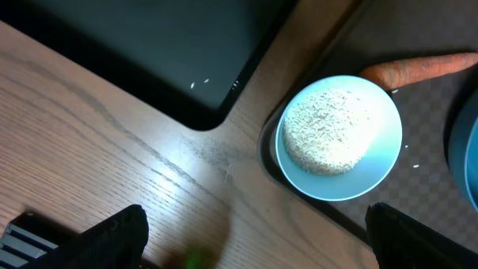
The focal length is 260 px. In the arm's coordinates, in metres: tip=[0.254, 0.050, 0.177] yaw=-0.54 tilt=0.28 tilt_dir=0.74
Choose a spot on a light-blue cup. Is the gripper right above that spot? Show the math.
Light-blue cup: pixel (342, 186)
Going straight down, the gripper lands at: (240, 125)
Gap right in the picture ~ 0.104 m
Gap up in the picture ~ -0.058 m
Picture right, in the arm's axes = (cos(yaw), sin(yaw)) = (cos(-0.54), sin(-0.54)) = (0.858, -0.514)
Picture up, in the arm's axes = (-sin(yaw), cos(yaw)) = (0.514, 0.858)
Move = gap right * picture right + gap up * picture up = 0.104 * (0.858, -0.514) + (-0.058) * (0.514, 0.858) = (0.059, -0.103) m
Goal = tip + move = (0.254, 0.050) + (0.059, -0.103) = (0.313, -0.053) m
Length of the move = sqrt(0.059**2 + (-0.103)**2) = 0.119 m
Lined up (within 0.02 m)? 0.119 >= 0.02, so no
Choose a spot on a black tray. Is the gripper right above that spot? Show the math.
Black tray: pixel (415, 19)
Going straight down, the gripper lands at: (240, 125)
Gap right in the picture ~ 0.183 m
Gap up in the picture ~ 0.112 m
Picture right, in the arm's axes = (cos(yaw), sin(yaw)) = (cos(-0.54), sin(-0.54)) = (0.858, -0.514)
Picture up, in the arm's axes = (-sin(yaw), cos(yaw)) = (0.514, 0.858)
Move = gap right * picture right + gap up * picture up = 0.183 * (0.858, -0.514) + 0.112 * (0.514, 0.858) = (0.215, 0.002) m
Goal = tip + move = (0.254, 0.050) + (0.215, 0.002) = (0.469, 0.052) m
Length of the move = sqrt(0.215**2 + 0.002**2) = 0.215 m
Lined up (within 0.02 m)? 0.215 >= 0.02, so no
